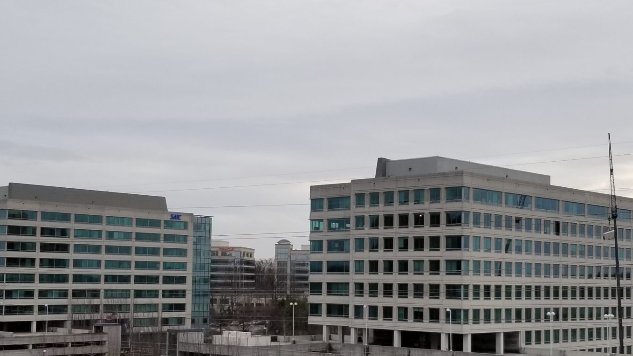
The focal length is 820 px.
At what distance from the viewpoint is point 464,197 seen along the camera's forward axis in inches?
2980

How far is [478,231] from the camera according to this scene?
76.7m

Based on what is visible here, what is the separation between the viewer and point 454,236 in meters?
75.8

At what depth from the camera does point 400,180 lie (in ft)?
261

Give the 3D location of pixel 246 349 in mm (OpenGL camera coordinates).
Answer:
(-6549, -16067, -76078)

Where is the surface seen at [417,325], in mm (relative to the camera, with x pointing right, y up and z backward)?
(9517, -14021, -77671)

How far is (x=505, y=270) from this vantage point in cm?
7981

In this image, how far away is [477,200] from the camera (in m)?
77.2

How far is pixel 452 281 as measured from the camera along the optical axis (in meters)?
75.7

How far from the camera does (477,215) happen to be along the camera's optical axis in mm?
76864

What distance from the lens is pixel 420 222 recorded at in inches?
3101

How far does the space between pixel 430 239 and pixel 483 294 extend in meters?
7.09

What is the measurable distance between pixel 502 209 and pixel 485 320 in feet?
35.2

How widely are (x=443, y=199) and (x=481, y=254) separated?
20.4 ft

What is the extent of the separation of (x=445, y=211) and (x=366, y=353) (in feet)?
49.0

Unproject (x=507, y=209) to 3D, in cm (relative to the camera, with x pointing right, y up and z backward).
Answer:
(1837, -310, -8015)
